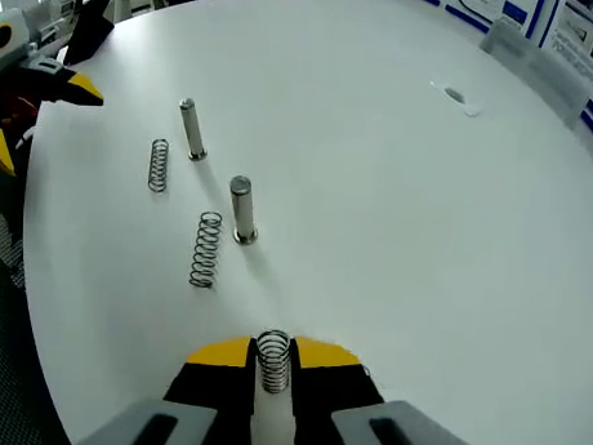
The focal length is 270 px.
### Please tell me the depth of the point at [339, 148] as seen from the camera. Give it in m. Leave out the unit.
0.248

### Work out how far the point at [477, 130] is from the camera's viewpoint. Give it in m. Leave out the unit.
0.310

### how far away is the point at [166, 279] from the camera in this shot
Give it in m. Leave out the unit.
0.167

